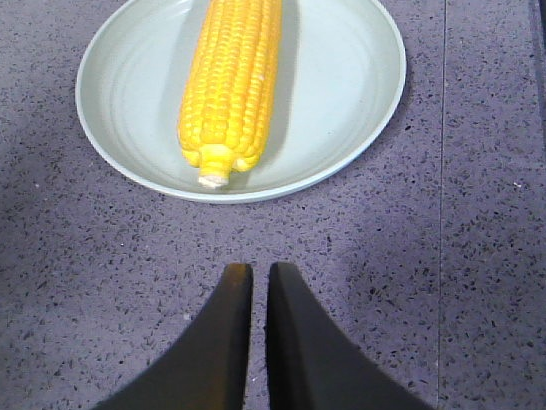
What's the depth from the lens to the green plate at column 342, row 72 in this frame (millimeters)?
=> 301
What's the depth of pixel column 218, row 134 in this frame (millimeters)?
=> 247
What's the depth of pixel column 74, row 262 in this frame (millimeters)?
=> 259
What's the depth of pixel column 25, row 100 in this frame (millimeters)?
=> 325
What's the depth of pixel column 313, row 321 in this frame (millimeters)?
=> 90
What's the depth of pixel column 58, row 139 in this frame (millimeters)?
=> 304
